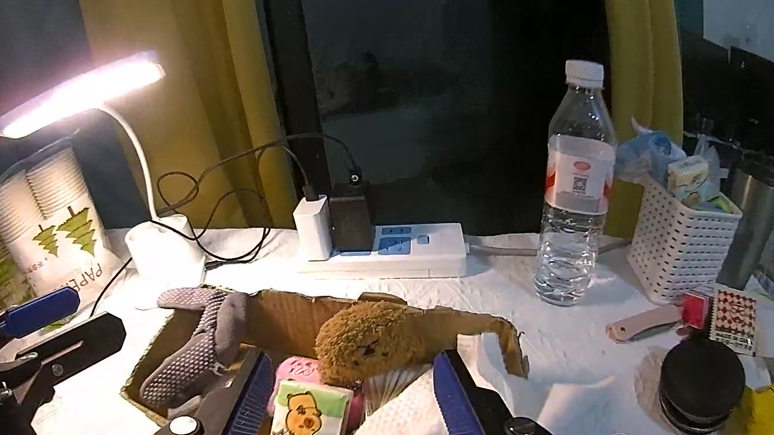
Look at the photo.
Operator: Where along the depth axis is the brown plush toy, counting from the camera, in inches? Roughly is fine.
Robot: 9 inches
Operator: Width of the brown plush toy please. In inches, please. Roughly is fine.
Robot: 2 inches
Operator: Determine the length of the brown plush toy. In inches, please. Roughly is fine.
Robot: 3 inches
Operator: Give me the direct distance from the brown plush toy @ [365, 340] to the box @ [285, 322]. In inches, please. Roughly is fine.
Robot: 4 inches
Operator: distance camera the box @ [285, 322]
In inches, please. Roughly is fine.
Robot: 11 inches
